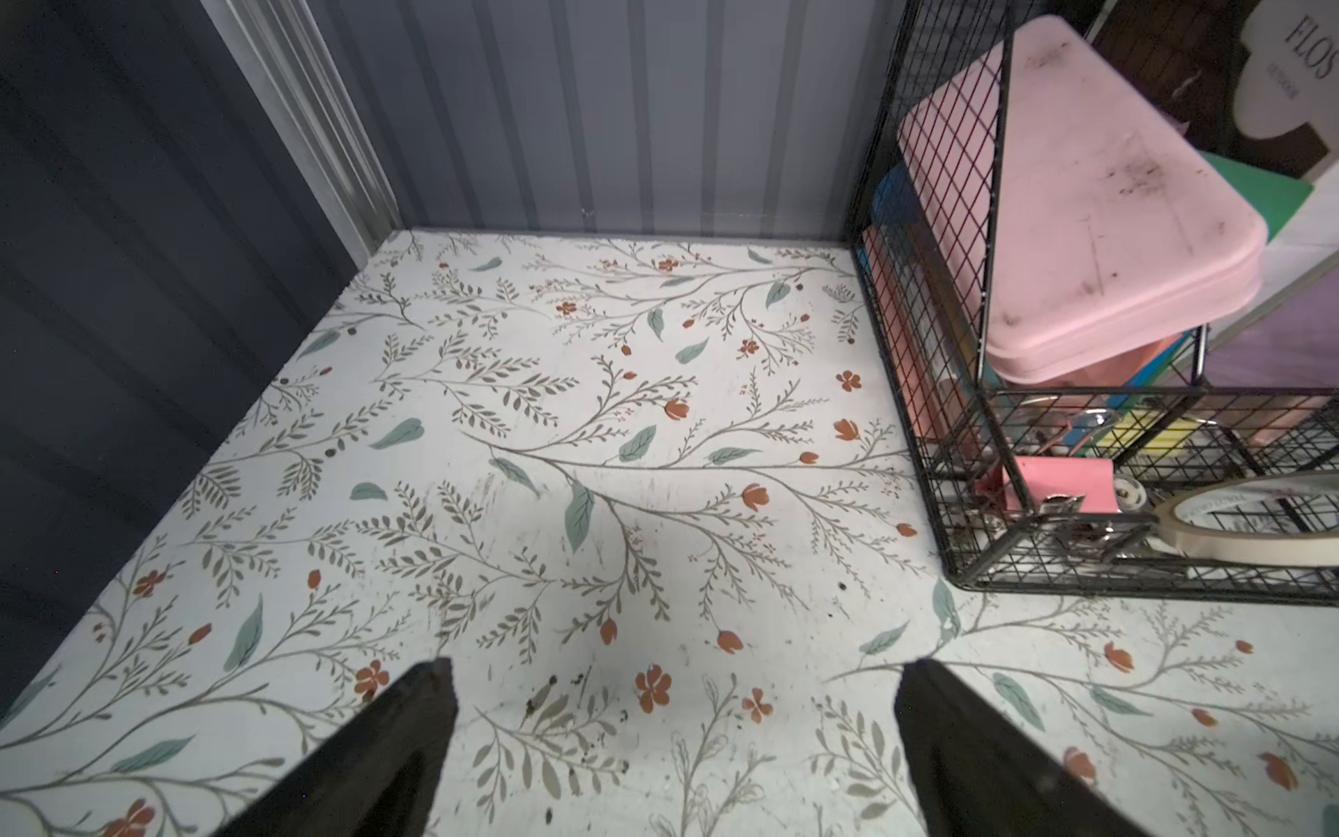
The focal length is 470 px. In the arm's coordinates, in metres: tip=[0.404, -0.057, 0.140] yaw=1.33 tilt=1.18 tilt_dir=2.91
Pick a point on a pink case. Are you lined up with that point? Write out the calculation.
Pink case: at (1127, 236)
Where the gripper would land if lowered straight down: (680, 765)
Offset right in the picture ≈ 0.182 m
Offset up in the picture ≈ 0.145 m
Picture right, in the arm's axes = (cos(yaw), sin(yaw)) = (cos(1.33), sin(1.33)) = (0.238, 0.971)
Picture up, in the arm's axes = (-sin(yaw), cos(yaw)) = (-0.971, 0.238)
Move = offset right * picture right + offset up * picture up = 0.182 * (0.238, 0.971) + 0.145 * (-0.971, 0.238) = (-0.097, 0.211) m
New position = tip + move = (0.404, -0.057) + (-0.097, 0.211) = (0.307, 0.154) m
Distance to move = sqrt((-0.097)^2 + 0.211^2) = 0.232 m
Lined up (within 0.02 m)? 0.232 >= 0.02, so no
